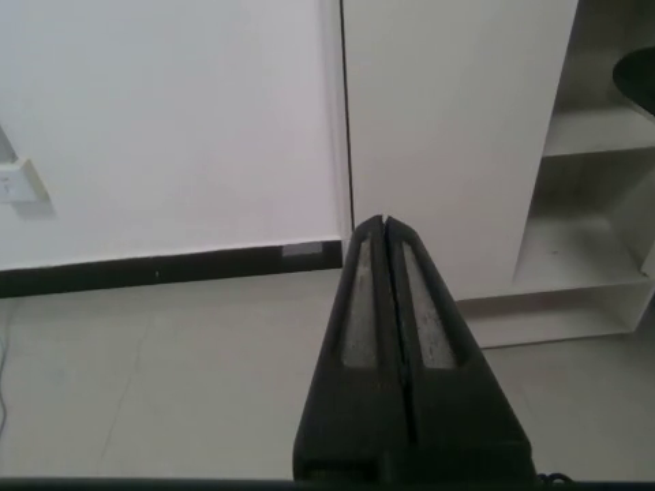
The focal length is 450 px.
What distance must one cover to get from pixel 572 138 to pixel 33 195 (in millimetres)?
784

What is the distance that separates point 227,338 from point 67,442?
0.253 m

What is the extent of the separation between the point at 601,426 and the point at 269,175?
2.001 ft

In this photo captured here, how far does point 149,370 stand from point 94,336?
0.128 meters

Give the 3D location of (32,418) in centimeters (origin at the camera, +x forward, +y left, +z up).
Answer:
(64.8, 42.4, -24.9)

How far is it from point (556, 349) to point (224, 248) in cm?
57.7

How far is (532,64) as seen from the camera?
1.388 feet

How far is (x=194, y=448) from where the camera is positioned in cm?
59.7

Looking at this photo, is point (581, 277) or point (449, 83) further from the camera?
point (581, 277)

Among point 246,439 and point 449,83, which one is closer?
point 449,83

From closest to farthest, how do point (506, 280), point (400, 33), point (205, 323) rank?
point (400, 33) → point (506, 280) → point (205, 323)

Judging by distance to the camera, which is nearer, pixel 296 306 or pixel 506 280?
pixel 506 280

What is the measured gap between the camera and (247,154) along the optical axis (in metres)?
0.699

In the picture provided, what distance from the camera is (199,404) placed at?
645 millimetres

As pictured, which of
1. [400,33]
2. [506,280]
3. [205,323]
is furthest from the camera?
[205,323]

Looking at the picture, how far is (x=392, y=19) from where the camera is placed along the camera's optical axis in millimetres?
392

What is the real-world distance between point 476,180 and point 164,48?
45.2cm

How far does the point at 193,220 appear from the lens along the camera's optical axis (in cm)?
75.6

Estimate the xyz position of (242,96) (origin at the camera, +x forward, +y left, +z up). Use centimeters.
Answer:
(65.1, 12.3, 21.7)

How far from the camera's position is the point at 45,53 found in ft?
1.994

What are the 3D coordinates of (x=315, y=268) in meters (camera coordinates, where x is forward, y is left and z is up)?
(0.814, 0.020, -0.041)

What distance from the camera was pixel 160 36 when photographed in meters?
0.605

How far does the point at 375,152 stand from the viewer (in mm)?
466
